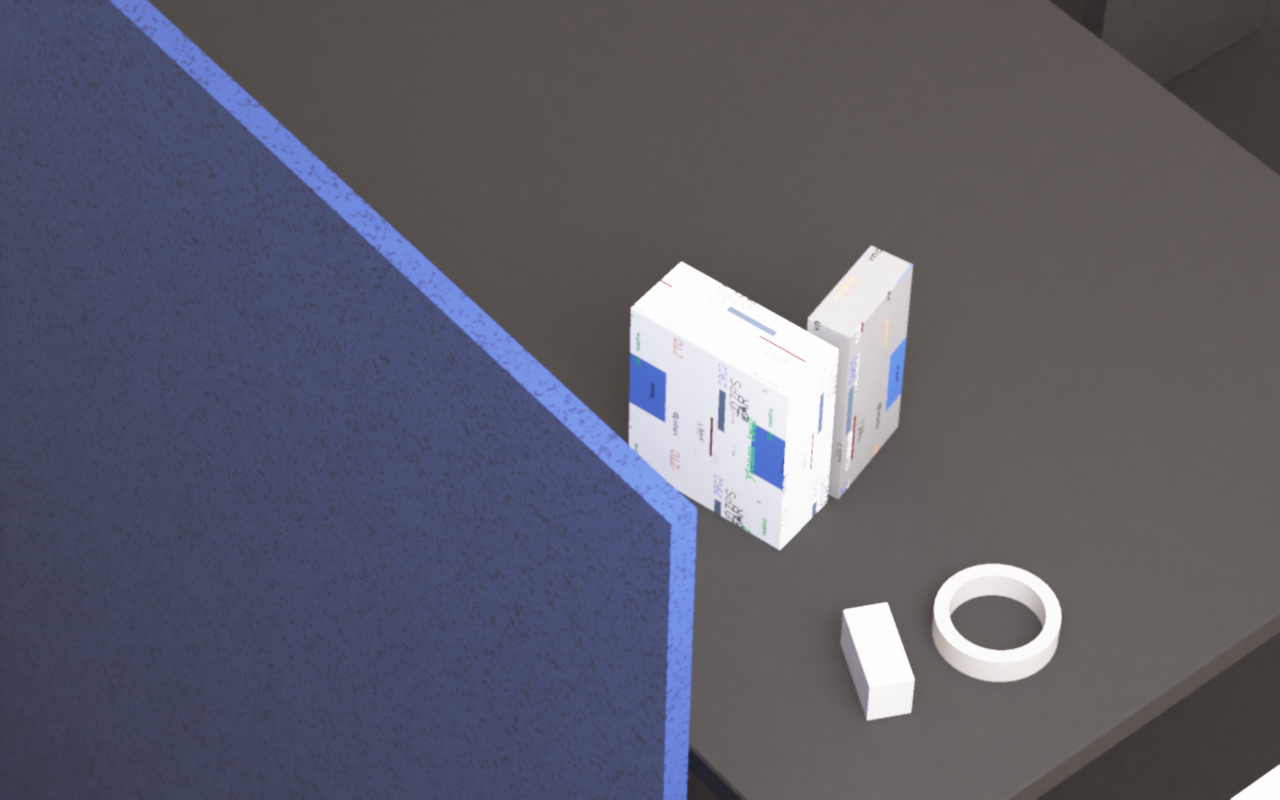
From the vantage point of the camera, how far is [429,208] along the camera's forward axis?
3310 millimetres

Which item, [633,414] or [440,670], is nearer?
[440,670]

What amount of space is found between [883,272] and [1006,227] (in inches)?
13.11

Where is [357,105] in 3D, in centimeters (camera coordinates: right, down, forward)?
(-24.9, -26.0, 339.6)

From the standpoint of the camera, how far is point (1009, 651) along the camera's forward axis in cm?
295.5

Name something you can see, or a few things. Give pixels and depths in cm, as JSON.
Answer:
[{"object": "box", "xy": [865, 359], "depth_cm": 300.2}]

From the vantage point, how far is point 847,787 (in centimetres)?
289.5

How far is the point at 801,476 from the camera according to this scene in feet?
9.896

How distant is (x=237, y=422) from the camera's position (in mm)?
2806

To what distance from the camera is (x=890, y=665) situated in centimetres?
292.1

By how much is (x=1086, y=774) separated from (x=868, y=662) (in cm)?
120.6

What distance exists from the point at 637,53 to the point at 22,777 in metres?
0.934

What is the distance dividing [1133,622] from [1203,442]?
20.4 cm

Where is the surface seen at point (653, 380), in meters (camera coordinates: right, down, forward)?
(0.011, -0.015, 3.022)

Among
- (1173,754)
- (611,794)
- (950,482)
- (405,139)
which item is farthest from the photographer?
(1173,754)

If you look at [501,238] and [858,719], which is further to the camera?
[501,238]

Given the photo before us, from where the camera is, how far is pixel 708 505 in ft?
10.099

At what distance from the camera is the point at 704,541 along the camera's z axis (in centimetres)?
305.8
